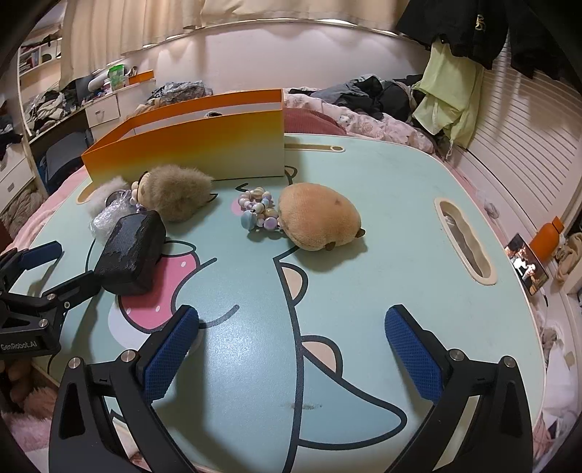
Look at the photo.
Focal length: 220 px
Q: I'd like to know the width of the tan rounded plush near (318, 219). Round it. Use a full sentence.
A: The true width of the tan rounded plush near (318, 219) is 5 centimeters.
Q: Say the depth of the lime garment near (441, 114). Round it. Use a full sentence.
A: The lime garment near (441, 114) sits 67 centimeters from the camera.
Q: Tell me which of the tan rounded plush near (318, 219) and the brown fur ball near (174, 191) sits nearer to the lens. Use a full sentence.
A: Comparing how far the tan rounded plush near (318, 219) and the brown fur ball near (174, 191) are from the camera, the nearer is the tan rounded plush.
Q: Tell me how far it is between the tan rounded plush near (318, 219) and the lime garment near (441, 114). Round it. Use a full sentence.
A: The 3D distance between the tan rounded plush near (318, 219) and the lime garment near (441, 114) comes to 101 centimeters.
